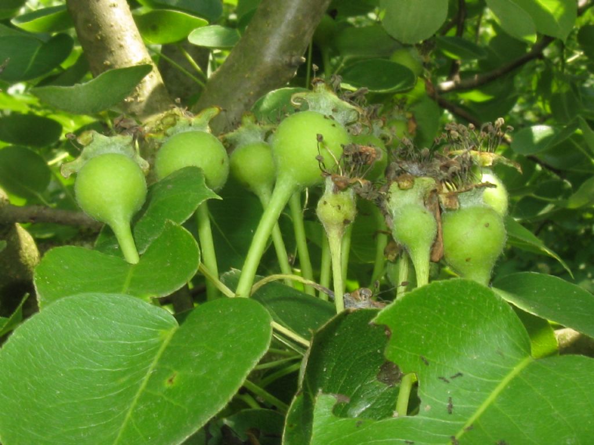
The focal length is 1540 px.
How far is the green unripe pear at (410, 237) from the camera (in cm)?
33.1
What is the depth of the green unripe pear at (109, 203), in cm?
34.1
